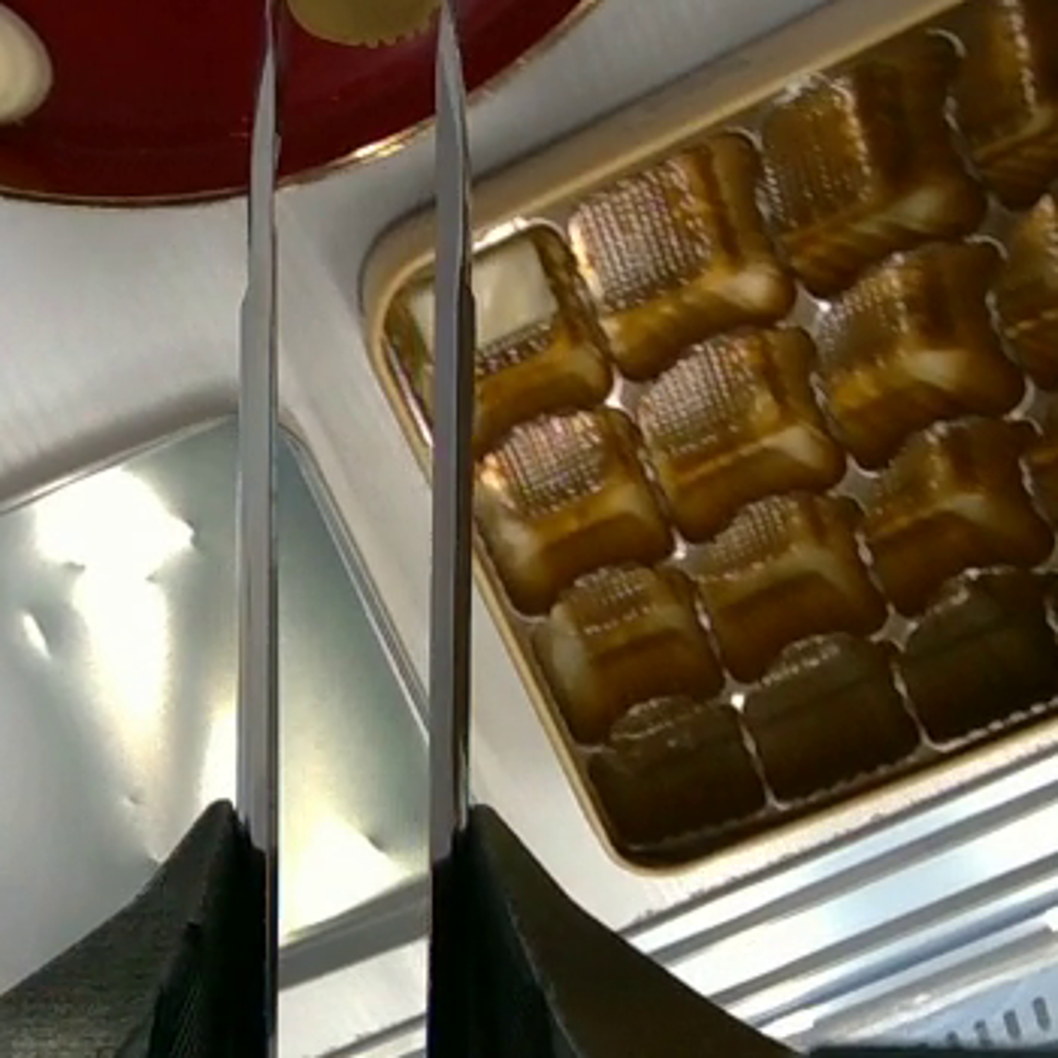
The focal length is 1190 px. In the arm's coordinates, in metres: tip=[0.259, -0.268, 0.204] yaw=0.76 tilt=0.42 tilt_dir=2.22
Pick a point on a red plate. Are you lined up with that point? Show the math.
Red plate: at (149, 34)
Going straight down, the gripper lands at: (323, 435)
Gap right in the picture ≈ -0.039 m
Gap up in the picture ≈ 0.096 m
Picture right, in the arm's axes = (cos(yaw), sin(yaw)) = (cos(0.76), sin(0.76)) = (0.725, 0.689)
Picture up, in the arm's axes = (-sin(yaw), cos(yaw)) = (-0.689, 0.725)
Move = gap right × picture right + gap up × picture up = -0.039 × (0.725, 0.689) + 0.096 × (-0.689, 0.725) = (-0.094, 0.043) m
Goal = tip + move = (0.259, -0.268) + (-0.094, 0.043) = (0.165, -0.225) m
Length of the move = √((-0.094)² + 0.043²) = 0.103 m
Lined up (within 0.02 m)? 0.103 ≥ 0.02, so no
